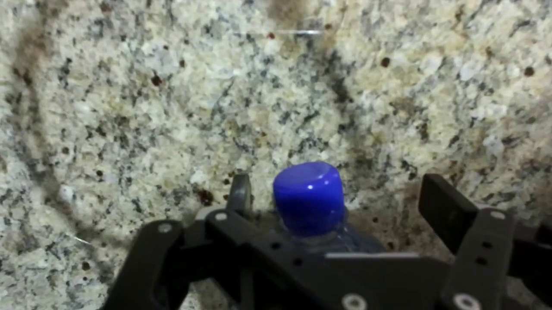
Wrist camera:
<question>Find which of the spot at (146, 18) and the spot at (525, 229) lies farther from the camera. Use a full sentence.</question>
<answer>From the camera's viewpoint, the farther of the spot at (146, 18) and the spot at (525, 229) is the spot at (146, 18).</answer>
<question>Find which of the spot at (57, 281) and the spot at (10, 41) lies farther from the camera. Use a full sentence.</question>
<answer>From the camera's viewpoint, the farther of the spot at (57, 281) and the spot at (10, 41) is the spot at (57, 281).</answer>
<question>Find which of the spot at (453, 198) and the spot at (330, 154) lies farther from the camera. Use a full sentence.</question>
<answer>From the camera's viewpoint, the farther of the spot at (453, 198) and the spot at (330, 154) is the spot at (330, 154).</answer>
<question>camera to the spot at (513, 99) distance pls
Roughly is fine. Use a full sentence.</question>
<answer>Measured from the camera, the spot at (513, 99) is 17 cm away.</answer>
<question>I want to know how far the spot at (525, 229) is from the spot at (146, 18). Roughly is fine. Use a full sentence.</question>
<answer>The real-world distance between the spot at (525, 229) and the spot at (146, 18) is approximately 18 cm.</answer>
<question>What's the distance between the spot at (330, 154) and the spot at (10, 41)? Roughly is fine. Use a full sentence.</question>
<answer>Between the spot at (330, 154) and the spot at (10, 41), the distance is 17 cm.</answer>
